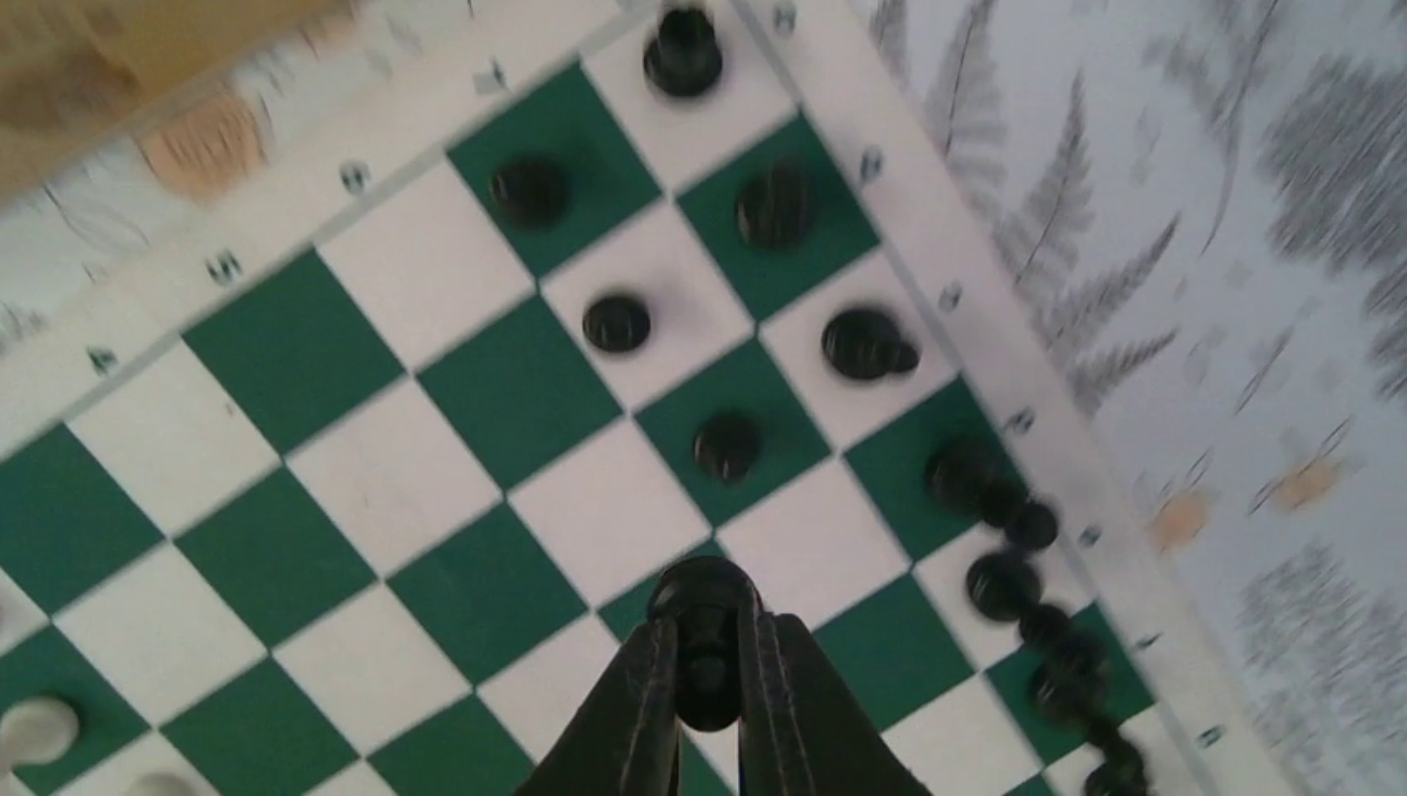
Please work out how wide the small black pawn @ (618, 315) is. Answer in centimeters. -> 1.6 centimeters.
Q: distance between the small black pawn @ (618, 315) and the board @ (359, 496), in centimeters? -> 7.8 centimeters.
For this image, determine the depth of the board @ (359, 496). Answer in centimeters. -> 17.3 centimeters.
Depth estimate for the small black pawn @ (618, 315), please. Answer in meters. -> 0.163 meters.
